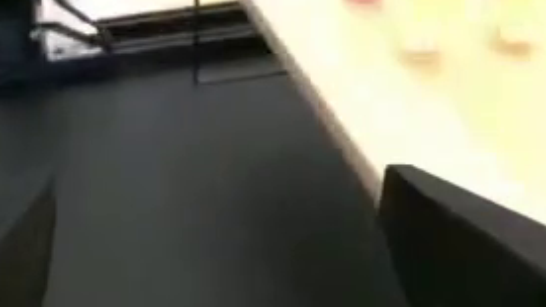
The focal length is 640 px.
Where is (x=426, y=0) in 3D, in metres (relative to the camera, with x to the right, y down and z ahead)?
(0.073, -0.075, 0.324)

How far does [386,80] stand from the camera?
0.321m

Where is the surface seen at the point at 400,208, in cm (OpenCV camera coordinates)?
(1.9, 0.8, 10.5)

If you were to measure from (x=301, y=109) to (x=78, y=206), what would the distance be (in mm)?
205

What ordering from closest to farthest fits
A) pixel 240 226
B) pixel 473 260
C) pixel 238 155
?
pixel 473 260 < pixel 240 226 < pixel 238 155

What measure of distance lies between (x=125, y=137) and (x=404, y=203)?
1.371 feet

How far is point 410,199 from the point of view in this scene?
0.335ft

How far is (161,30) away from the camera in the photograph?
603mm

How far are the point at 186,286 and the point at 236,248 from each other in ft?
0.144

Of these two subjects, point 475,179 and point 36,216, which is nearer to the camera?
point 36,216

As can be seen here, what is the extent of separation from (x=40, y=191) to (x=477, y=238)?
2.34 inches

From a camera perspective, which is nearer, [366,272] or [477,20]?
[477,20]

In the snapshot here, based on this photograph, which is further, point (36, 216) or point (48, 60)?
point (48, 60)

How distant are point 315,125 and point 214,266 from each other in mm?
167

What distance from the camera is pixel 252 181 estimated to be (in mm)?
473

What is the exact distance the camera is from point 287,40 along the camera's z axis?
346mm

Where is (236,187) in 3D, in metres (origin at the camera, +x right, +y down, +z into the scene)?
(-0.028, 0.023, 0.468)

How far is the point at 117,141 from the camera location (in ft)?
1.625

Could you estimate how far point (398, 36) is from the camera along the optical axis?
34.8cm

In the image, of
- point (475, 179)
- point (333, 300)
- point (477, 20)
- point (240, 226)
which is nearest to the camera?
point (475, 179)

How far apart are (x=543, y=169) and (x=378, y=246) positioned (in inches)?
6.79

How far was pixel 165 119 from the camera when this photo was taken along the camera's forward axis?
0.520 m

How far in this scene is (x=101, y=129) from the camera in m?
0.504
